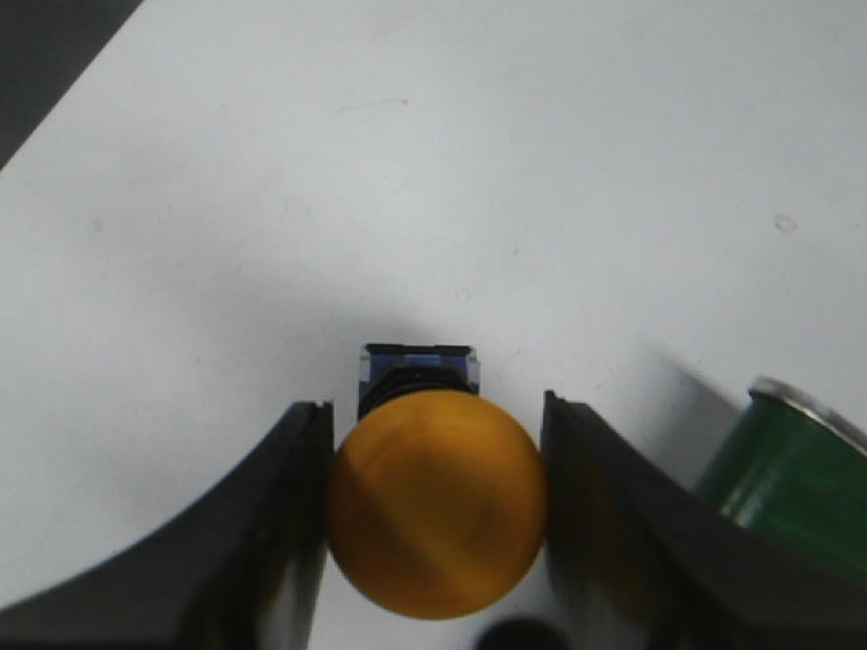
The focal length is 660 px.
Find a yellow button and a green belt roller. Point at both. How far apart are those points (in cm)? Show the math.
Yellow button: at (438, 504), depth ≈ 10.7 cm
Green belt roller: at (791, 474), depth ≈ 17.6 cm
Offset across the image ≈ 9.4 cm
Depth offset = 17.6 - 10.7 = 6.9 cm
Straight-line distance = √(offset across the image² + depth offset²) = √(9.4² + 6.9²) = 11.7 cm
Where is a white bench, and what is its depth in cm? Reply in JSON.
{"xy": [449, 161], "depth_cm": 23.9}
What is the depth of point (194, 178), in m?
0.228
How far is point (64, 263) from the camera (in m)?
0.223
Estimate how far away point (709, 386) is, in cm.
24.9
